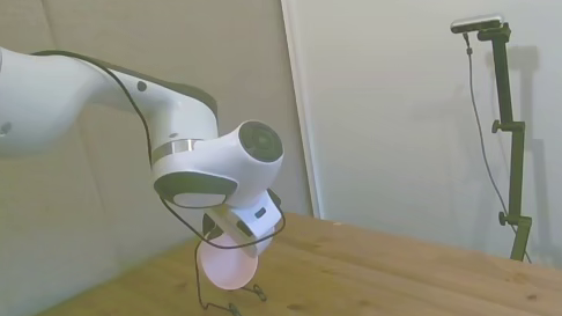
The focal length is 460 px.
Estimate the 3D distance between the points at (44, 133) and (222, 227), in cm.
38.1
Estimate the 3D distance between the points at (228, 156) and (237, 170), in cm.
2.3
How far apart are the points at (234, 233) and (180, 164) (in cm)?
22.2
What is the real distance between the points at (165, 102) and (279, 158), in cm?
17.6
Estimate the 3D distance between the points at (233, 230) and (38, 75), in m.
0.405
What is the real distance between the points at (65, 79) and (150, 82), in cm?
14.0
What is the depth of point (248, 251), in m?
0.785
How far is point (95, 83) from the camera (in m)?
0.534
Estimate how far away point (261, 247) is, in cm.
76.1
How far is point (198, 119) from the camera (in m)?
0.642
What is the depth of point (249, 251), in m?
0.783
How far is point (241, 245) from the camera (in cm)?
79.0
